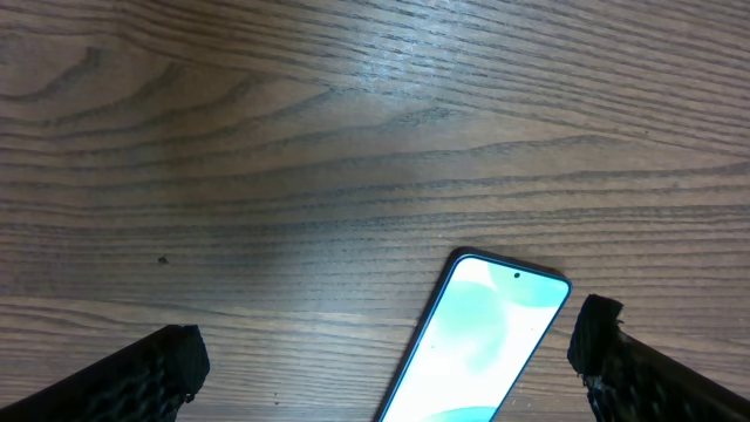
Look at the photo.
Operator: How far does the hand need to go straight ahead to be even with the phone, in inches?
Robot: 3.9 in
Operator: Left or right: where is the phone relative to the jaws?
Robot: right
